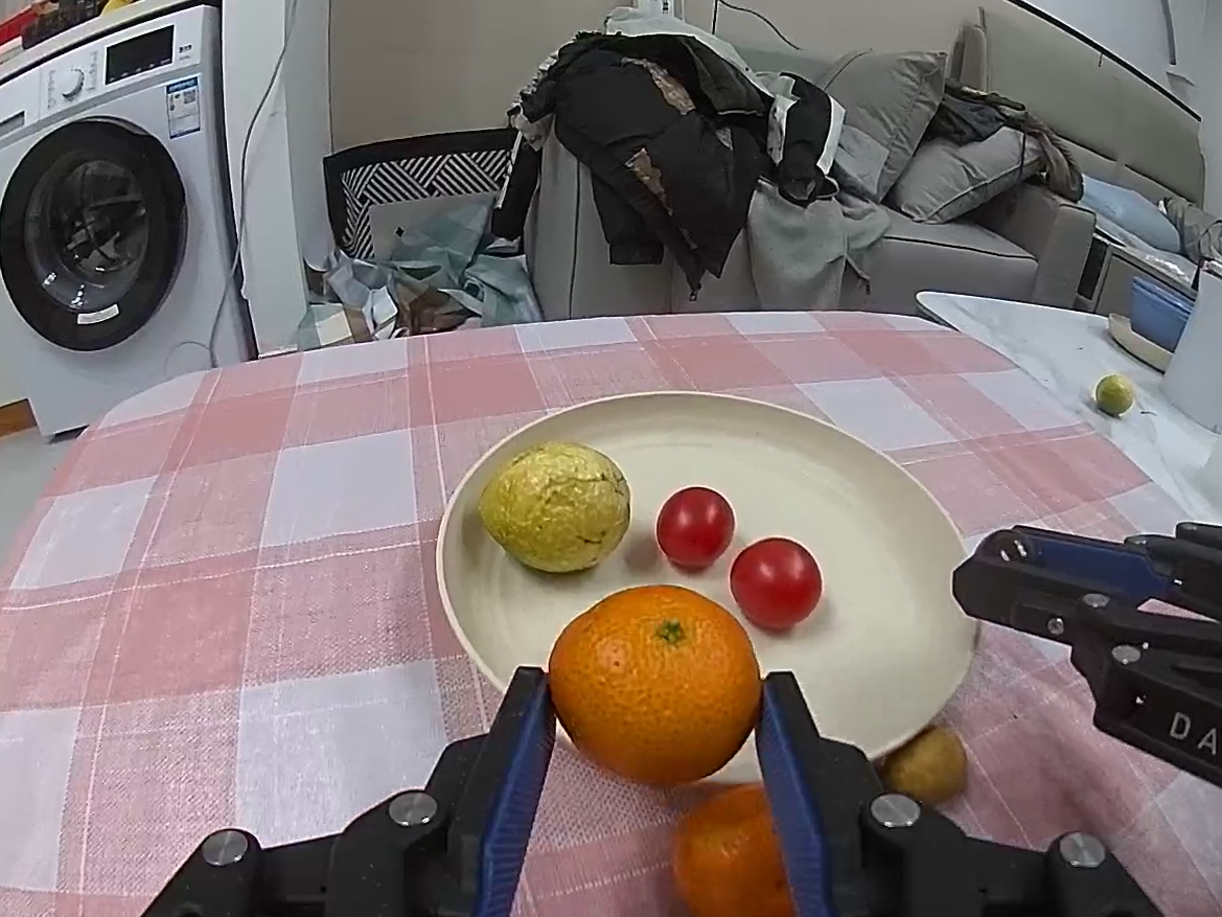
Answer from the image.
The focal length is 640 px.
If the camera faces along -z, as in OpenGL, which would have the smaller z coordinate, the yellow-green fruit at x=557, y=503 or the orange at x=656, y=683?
the yellow-green fruit
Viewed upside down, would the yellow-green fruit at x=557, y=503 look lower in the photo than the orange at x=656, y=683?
yes
